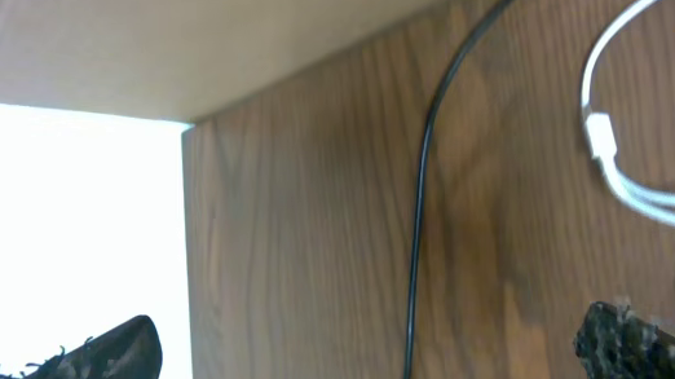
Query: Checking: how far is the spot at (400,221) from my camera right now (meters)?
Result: 0.252m.
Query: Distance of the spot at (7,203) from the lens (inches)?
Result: 13.6in.
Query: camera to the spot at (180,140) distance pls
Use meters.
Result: 0.452m.
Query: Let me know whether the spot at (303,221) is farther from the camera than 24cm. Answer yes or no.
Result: Yes.
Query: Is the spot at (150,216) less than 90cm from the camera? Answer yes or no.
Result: Yes.
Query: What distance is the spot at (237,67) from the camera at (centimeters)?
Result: 31.5cm.
